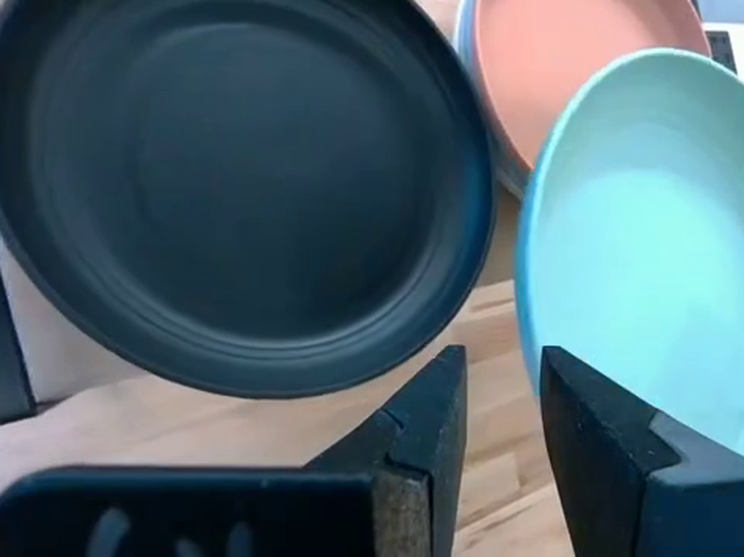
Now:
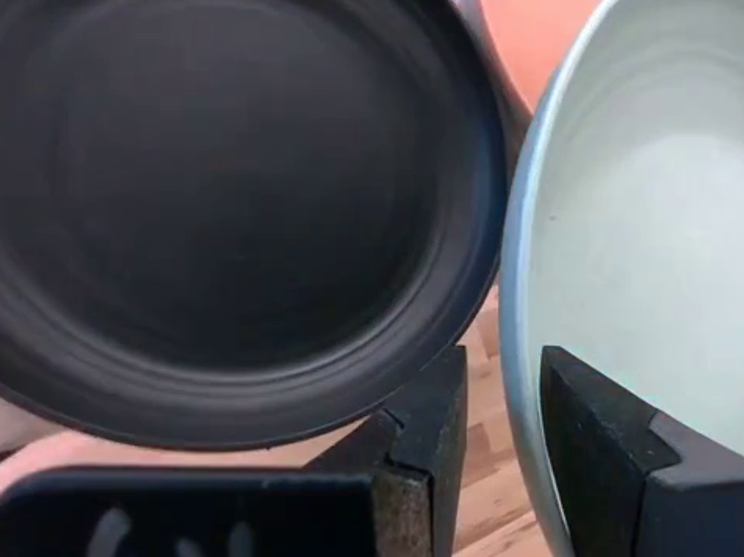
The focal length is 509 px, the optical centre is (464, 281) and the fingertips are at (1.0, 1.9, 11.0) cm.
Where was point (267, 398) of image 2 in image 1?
[290, 361]
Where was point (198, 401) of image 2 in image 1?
[234, 359]
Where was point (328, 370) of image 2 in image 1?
[341, 342]
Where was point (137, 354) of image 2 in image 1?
[188, 318]
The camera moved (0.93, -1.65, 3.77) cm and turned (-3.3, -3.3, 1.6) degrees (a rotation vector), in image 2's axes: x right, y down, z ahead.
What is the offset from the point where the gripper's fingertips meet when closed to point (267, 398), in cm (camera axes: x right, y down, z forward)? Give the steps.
Same point in image 1: (290, 361)
Lens distortion: small
Without the rotation = (290, 361) rotated by (3.3, 3.3, -1.6) degrees = (325, 334)
Shift in y = 334 - 398 = -64 px
Pixels from centre = 334 - 281 = 53 px
Depth = (focal length * move down - pixels from centre * move ahead) / shift = (509 * (-1.65) - 53 * 3.77) / (-64) = (-839.85 - 199.81) / (-64) = -1039.66 / (-64) = 16.2 cm
Right of the camera = (x - centre x) * depth / focal length = (267 - 464) * 16.2 / 509 = -6.3 cm
Down from the camera = (y - centre y) * depth / focal length = (398 - 281) * 16.2 / 509 = 3.7 cm
Offset = (right, down, depth) - fingertips = (-6.3, 3.7, 16.2) - (1.0, 1.9, 11.0) = (-7.3, 1.8, 5.2) cm
Between the fingers? no
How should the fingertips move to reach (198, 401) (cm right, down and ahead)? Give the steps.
Same point in image 1: (234, 359)
Lens distortion: small
Without the rotation = (234, 359) rotated by (3.3, 3.3, -1.6) degrees = (272, 334)
Shift in x = 272 - 198 = 74 px
Pixels from centre = 272 - 464 = -192 px
Depth = (focal length * move right - pixels from centre * move ahead) / shift = (509 * 0.93 - (-192) * 3.77) / 74 = (473.37 - (-723.84)) / 74 = 1197.21 / 74 = 16.2 cm
Right of the camera ≈ -8.6 cm
Down from the camera ≈ 3.9 cm
Offset = (right, down, depth) - fingertips = (-8.6, 3.9, 16.2) - (1.0, 1.9, 11.0) = (-9.6, 2.0, 5.2) cm
Between the fingers? no
